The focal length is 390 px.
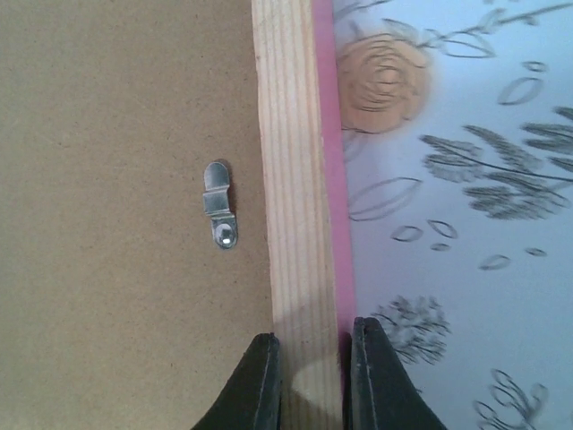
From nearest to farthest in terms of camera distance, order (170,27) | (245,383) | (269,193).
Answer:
(245,383)
(269,193)
(170,27)

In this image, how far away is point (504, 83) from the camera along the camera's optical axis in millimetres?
90

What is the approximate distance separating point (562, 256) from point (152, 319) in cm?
10.9

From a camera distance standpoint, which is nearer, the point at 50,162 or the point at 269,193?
the point at 269,193

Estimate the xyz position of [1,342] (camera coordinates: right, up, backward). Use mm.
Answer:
(-107, -48, -144)

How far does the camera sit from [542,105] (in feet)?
0.286

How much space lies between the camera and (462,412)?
0.303 feet

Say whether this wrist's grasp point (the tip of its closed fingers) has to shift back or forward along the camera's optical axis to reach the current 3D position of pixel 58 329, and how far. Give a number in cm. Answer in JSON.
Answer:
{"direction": "forward", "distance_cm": 3.7}

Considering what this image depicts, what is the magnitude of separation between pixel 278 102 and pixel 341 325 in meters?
0.053

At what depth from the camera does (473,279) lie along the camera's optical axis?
3.61 inches

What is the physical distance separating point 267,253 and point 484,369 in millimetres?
60

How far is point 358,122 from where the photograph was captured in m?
0.103

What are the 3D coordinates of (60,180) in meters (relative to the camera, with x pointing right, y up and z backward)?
(-0.076, 0.012, -0.129)

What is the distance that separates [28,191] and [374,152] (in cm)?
11.9

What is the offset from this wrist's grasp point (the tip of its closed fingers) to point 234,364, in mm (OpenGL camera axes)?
(-17, -6, -11)

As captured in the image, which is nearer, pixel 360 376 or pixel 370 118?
pixel 360 376

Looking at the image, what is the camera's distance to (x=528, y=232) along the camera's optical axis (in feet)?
0.288

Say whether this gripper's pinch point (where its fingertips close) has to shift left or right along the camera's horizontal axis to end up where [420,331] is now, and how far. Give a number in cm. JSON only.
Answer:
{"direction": "right", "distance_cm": 3.1}

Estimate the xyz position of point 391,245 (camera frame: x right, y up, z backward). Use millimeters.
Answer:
(27, -8, -99)

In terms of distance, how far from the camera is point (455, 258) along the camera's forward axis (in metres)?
0.093

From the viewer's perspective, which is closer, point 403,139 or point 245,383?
point 245,383

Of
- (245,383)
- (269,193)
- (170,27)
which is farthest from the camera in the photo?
(170,27)

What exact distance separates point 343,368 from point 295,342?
0.012 metres

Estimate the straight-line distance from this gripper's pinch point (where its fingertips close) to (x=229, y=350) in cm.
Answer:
2.2

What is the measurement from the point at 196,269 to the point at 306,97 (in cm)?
5.6

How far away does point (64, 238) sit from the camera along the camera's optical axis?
0.423 feet

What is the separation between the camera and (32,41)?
132mm
